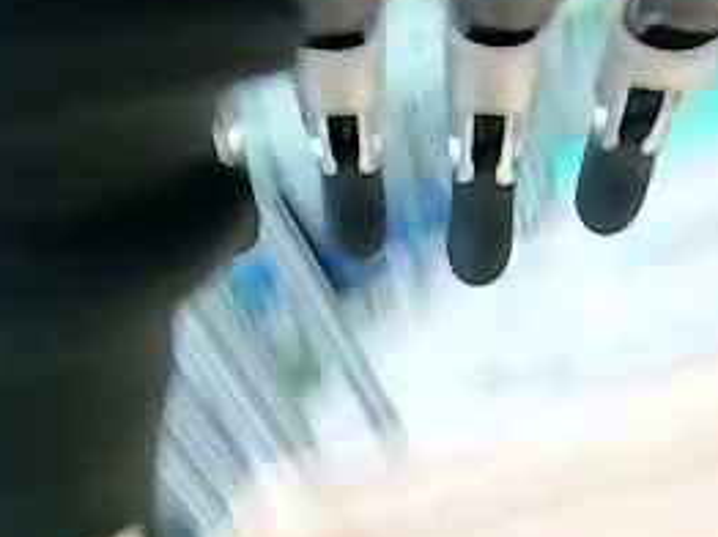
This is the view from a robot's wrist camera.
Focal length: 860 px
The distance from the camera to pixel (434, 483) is 37.1 centimeters.
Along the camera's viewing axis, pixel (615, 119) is 15.8 centimeters out.
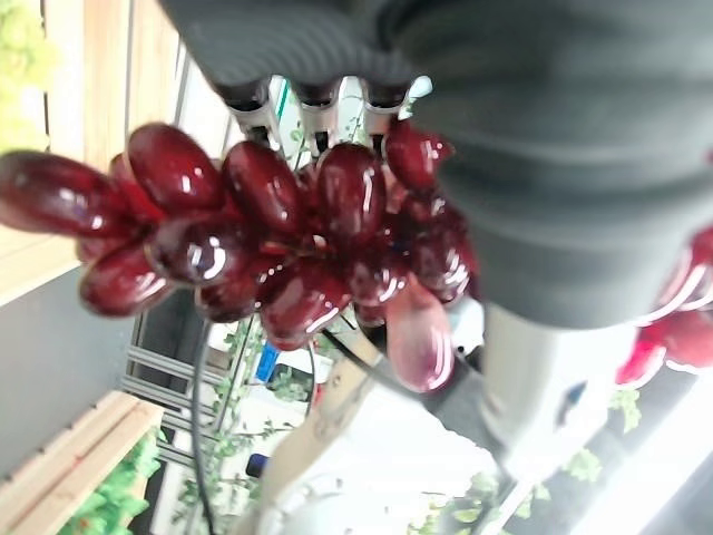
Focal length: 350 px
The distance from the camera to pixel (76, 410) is 75.2 centimeters.
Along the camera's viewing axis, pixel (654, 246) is 6.2 centimeters out.
